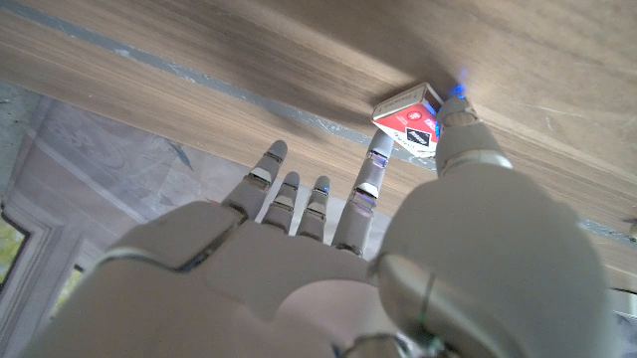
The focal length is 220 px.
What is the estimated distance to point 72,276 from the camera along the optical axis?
13.98 inches

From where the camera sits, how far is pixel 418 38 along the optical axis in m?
0.101

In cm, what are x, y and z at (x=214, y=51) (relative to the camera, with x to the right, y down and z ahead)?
(-7.2, -8.4, 14.8)

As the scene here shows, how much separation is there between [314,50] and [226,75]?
0.273 ft

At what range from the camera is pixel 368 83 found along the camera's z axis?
135 mm

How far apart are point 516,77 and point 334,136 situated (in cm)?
13.2

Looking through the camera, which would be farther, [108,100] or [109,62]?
[108,100]

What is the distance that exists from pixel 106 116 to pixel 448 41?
1.745 ft

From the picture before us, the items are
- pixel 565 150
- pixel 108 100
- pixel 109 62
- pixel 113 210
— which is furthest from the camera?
pixel 113 210

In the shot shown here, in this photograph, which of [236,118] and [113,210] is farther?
[113,210]

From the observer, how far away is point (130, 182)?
1.267ft

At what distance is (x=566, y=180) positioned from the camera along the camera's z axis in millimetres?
169

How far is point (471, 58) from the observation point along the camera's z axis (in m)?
0.102

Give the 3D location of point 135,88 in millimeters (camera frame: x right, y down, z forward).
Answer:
(-201, -98, 238)

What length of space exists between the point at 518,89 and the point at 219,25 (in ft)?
0.532

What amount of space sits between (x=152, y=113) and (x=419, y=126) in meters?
0.342

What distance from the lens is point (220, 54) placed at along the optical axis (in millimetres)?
149

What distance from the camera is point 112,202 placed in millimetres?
377

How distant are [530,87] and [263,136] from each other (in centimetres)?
23.0

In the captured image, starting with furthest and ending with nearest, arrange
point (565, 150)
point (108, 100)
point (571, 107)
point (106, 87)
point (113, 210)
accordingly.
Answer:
point (113, 210) → point (108, 100) → point (106, 87) → point (565, 150) → point (571, 107)

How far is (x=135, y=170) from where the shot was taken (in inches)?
15.37

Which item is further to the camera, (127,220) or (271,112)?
(127,220)

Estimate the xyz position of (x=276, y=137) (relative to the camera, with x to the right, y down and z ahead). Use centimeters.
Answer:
(-5.3, -5.2, 25.4)
